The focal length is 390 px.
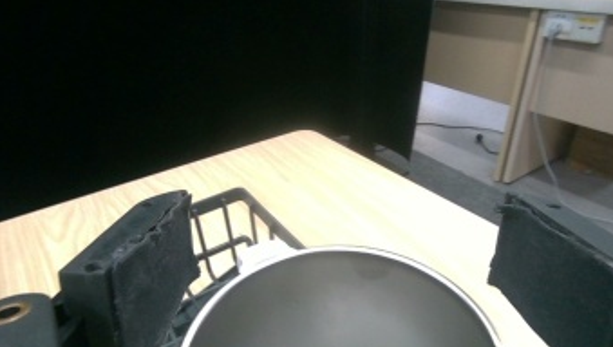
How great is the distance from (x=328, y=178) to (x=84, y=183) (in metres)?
0.62

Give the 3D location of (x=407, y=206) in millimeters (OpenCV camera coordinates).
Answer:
(109, 36, 422)

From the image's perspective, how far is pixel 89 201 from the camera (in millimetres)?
460

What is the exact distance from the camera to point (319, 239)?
1.247 feet

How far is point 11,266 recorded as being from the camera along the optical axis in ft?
1.20

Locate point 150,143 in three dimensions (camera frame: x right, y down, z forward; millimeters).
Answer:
(-356, -68, 902)

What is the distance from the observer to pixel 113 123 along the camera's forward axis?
83.1cm

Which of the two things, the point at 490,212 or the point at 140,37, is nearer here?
the point at 140,37

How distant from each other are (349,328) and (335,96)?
3.728 ft

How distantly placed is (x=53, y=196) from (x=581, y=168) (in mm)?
1974

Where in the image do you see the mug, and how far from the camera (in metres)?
(340, 328), 0.145 metres

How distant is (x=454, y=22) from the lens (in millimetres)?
1609

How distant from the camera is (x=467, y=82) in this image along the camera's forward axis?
64.97 inches

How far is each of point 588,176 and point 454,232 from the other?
1.72 metres

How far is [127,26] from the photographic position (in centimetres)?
78.3

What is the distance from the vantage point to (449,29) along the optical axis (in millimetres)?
1642

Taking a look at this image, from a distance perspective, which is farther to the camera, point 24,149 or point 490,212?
point 490,212

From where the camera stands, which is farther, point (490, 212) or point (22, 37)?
point (490, 212)
